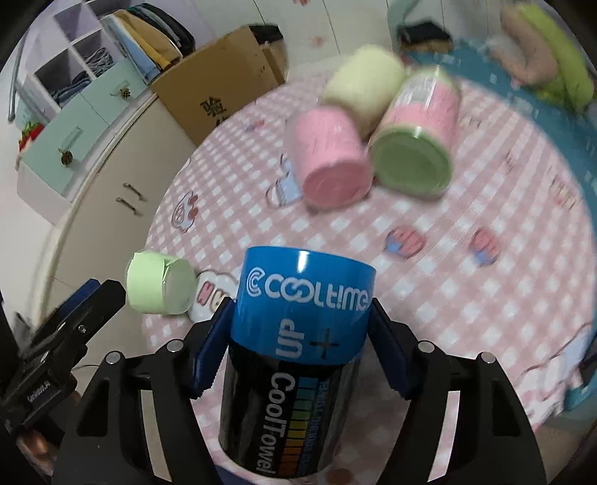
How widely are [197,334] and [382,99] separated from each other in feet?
0.760

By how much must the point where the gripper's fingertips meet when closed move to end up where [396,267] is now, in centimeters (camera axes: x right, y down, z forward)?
(6.8, -1.9, 2.2)

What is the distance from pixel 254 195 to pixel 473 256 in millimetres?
208

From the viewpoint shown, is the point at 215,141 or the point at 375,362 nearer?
the point at 375,362

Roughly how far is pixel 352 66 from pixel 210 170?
22.4cm

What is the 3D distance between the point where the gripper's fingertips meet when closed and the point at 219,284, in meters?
0.097

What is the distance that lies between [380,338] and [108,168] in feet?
2.959

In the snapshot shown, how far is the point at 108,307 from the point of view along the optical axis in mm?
92

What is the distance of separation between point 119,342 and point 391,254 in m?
0.815

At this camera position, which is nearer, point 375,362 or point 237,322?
point 237,322

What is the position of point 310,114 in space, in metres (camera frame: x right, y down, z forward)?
(0.010, -0.107, 0.171)

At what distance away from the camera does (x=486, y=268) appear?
4.87 inches

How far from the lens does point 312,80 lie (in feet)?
1.108

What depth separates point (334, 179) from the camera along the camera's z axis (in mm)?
158

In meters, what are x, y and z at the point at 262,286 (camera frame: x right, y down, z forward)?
(-0.014, 0.016, 0.085)

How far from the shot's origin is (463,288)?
0.412 feet

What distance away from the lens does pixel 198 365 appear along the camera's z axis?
0.219 feet

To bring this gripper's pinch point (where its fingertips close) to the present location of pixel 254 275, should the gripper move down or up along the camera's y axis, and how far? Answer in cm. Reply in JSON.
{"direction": "up", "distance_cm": 2.4}

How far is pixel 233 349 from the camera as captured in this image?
0.282 feet

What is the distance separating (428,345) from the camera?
7.1cm

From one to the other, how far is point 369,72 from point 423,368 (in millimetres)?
241

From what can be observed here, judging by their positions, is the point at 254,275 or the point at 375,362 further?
the point at 375,362

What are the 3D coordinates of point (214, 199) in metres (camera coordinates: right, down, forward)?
(-0.098, -0.050, 0.254)

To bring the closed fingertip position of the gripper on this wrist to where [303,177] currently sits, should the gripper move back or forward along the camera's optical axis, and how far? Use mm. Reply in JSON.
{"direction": "forward", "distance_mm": 31}

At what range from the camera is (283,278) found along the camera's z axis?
0.082m

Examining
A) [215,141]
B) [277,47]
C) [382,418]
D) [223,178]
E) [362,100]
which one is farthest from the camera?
[277,47]

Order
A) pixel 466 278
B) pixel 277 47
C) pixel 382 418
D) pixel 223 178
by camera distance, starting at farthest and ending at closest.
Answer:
pixel 277 47
pixel 223 178
pixel 466 278
pixel 382 418
